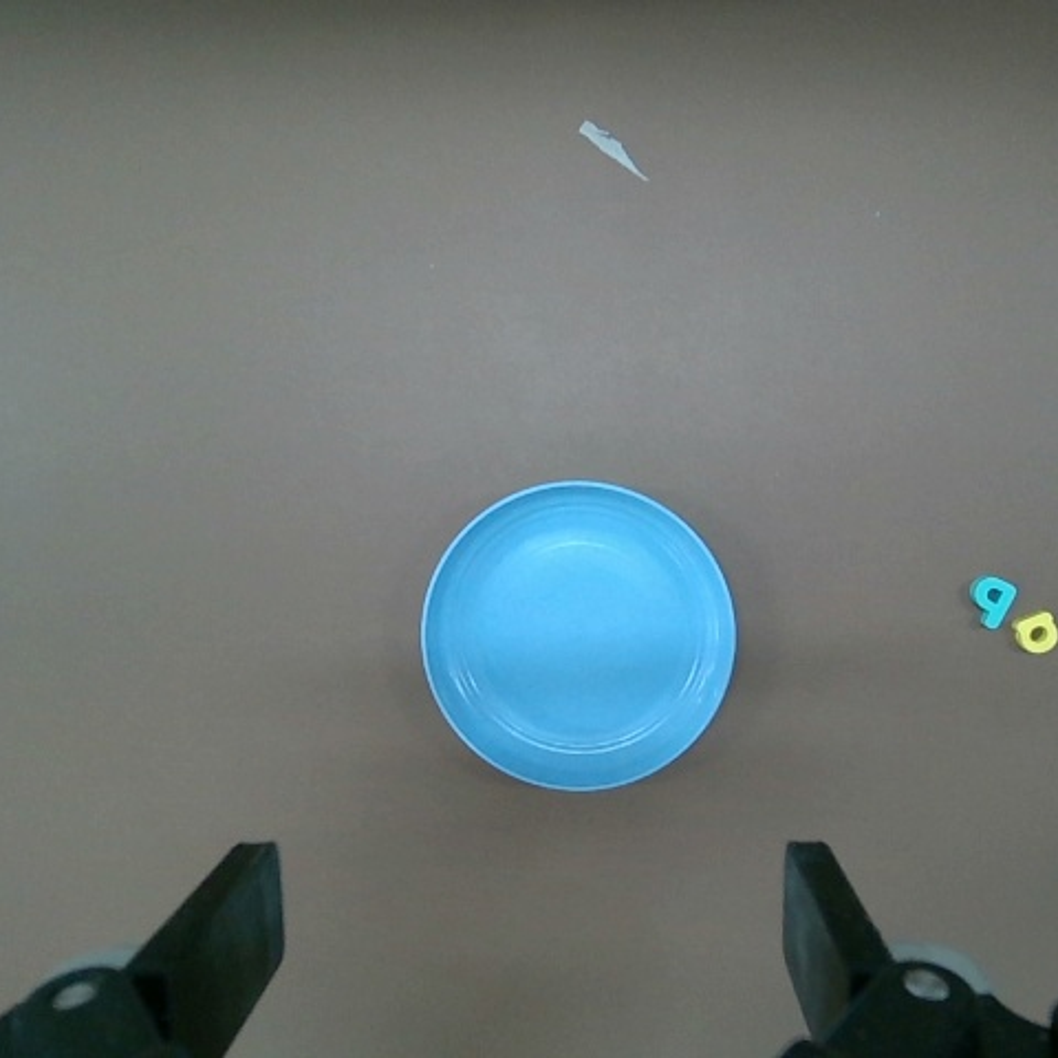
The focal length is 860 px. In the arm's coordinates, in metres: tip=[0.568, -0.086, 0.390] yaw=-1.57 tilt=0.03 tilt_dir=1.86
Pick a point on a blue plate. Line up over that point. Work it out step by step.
Blue plate: at (580, 635)
Spot straight below the gripper: (590, 576)
Error right in the picture ~ -0.007 m
Error up in the picture ~ -0.039 m
Picture right, in the arm's axes = (cos(yaw), sin(yaw)) = (cos(-1.57), sin(-1.57)) = (0.001, -1.000)
Picture up, in the arm's axes = (-sin(yaw), cos(yaw)) = (1.000, 0.001)
Move = error right * picture right + error up * picture up = -0.007 * (0.001, -1.000) + (-0.039) * (1.000, 0.001) = (-0.039, 0.007) m
New position = tip + move = (0.568, -0.086) + (-0.039, 0.007) = (0.529, -0.079) m
Length of the move = sqrt((-0.039)**2 + 0.007**2) = 0.040 m
Lined up already (within 0.02 m)? 0.040 >= 0.02, so no
